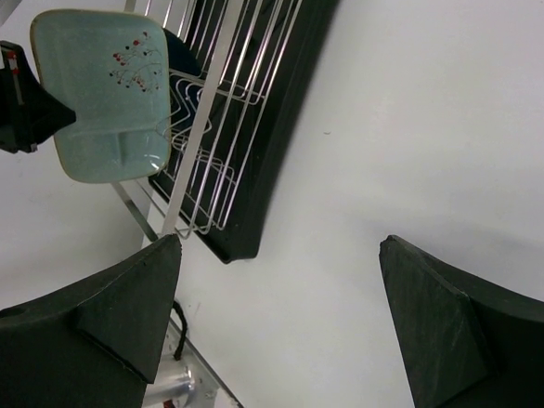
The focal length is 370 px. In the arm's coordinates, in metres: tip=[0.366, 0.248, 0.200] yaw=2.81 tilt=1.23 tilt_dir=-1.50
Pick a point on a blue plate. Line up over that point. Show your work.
Blue plate: pixel (101, 59)
Going straight down, the gripper lands at: (477, 250)
Gap right in the image ≈ -0.296 m
Gap up in the image ≈ 0.213 m
Image right, in the arm's axes = (cos(yaw), sin(yaw)) = (cos(2.81), sin(2.81)) = (-0.946, 0.326)
Image up, in the arm's axes = (-sin(yaw), cos(yaw)) = (-0.326, -0.946)
Move = gap right · image right + gap up · image up = -0.296 · (-0.946, 0.326) + 0.213 · (-0.326, -0.946) = (0.211, -0.298) m
New position = tip + move = (0.366, 0.248) + (0.211, -0.298) = (0.577, -0.050) m
Distance to move = √(0.211² + (-0.298)²) = 0.365 m
Already lined up (within 0.02 m)? 0.365 ≥ 0.02, so no
